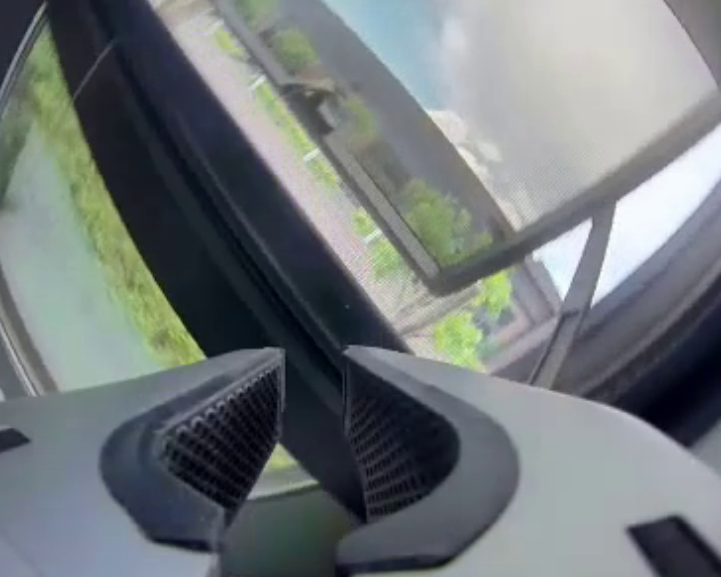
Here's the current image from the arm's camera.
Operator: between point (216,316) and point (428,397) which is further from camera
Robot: Point (216,316)
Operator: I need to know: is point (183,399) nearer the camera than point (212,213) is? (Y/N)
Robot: Y
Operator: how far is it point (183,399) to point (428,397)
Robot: 6.5cm
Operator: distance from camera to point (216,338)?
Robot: 20.1cm
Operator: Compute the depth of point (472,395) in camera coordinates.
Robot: 8.1cm
